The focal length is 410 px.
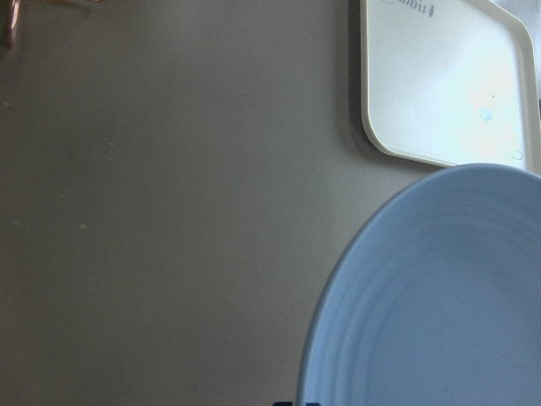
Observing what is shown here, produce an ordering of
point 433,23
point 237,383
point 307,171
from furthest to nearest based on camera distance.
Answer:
point 433,23
point 307,171
point 237,383

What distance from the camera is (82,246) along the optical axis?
0.783 ft

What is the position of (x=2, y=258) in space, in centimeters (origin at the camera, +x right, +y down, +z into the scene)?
(-14.2, 3.0, 21.7)

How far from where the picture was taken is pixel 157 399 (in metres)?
0.250

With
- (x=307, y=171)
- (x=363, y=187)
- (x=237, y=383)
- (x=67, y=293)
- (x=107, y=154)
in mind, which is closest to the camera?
(x=67, y=293)

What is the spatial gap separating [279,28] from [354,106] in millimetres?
95

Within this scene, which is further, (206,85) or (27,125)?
(206,85)

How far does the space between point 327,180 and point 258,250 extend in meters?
0.089

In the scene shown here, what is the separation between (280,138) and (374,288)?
0.174 m

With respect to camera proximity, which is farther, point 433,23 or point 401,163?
point 433,23

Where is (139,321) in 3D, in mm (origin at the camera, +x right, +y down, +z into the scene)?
(-79, 72, 251)

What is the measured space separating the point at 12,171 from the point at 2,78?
0.052 m

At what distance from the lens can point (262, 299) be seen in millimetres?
298

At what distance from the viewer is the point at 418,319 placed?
0.625 ft

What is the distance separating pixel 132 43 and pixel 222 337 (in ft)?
0.666

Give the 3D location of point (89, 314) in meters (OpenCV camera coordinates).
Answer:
(-0.104, 0.064, 0.236)

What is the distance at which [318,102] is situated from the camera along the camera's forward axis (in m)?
0.350

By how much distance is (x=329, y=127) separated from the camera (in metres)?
0.354

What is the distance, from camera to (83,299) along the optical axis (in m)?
0.235

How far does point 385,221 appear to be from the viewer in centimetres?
17.5

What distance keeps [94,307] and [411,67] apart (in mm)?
365

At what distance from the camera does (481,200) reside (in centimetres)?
19.7

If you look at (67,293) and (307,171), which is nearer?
(67,293)
